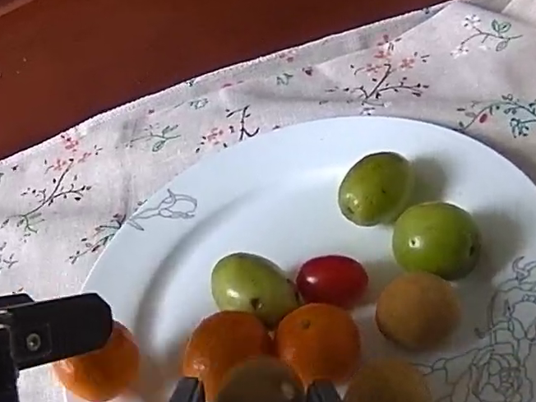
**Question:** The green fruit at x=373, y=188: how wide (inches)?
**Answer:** It's about 1.2 inches across.

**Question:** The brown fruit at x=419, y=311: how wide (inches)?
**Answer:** It's about 1.1 inches across.

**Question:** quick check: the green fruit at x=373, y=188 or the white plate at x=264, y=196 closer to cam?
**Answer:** The green fruit.

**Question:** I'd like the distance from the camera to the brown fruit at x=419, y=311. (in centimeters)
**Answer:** 19.6 centimeters or so.

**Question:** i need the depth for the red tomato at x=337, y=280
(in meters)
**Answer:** Depth: 0.224 meters.

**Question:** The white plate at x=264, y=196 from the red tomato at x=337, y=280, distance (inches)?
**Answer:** My estimate is 3.1 inches.

